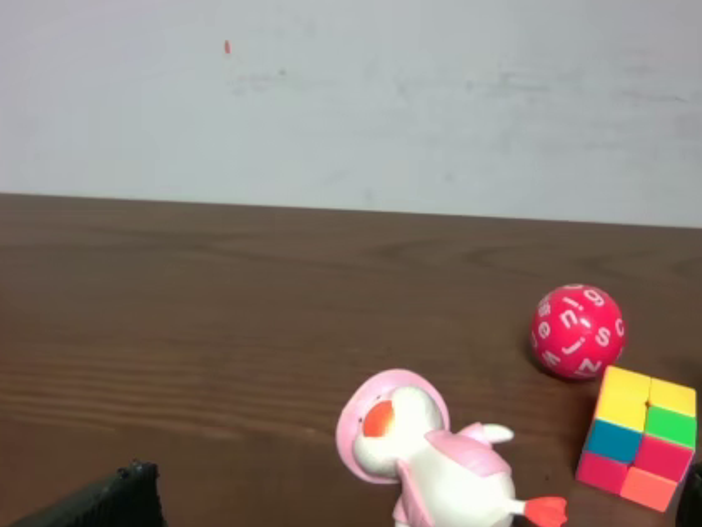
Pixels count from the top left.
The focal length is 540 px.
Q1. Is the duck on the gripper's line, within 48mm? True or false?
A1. false

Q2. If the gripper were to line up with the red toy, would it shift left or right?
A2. right

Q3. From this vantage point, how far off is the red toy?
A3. ~345mm

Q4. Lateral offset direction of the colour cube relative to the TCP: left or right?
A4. right

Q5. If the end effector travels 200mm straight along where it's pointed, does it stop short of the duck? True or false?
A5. false

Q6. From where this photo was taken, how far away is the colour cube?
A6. ~278mm

